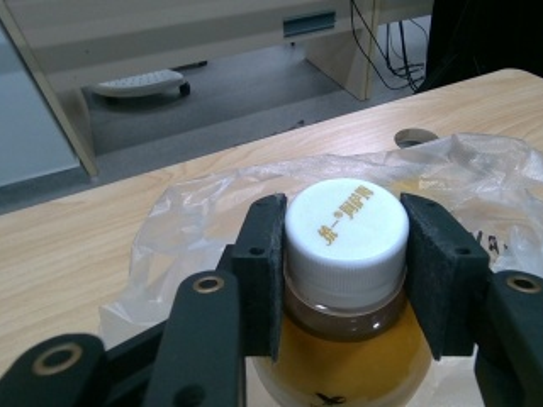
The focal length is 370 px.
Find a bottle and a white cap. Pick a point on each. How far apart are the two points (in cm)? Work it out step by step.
Bottle: at (355, 353), depth: about 8.1 cm
White cap: at (336, 275), depth: about 7.1 cm
Offset across the image: about 2.0 cm
Depth offset = 8.1 - 7.1 = 1.0 cm
Total distance = sqrt(offset across the image^2 + depth offset^2) = sqrt(2.0^2 + 1.0^2) = 2.2 cm
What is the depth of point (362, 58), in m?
1.579
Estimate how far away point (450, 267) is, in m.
0.070
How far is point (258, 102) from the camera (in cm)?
170.5
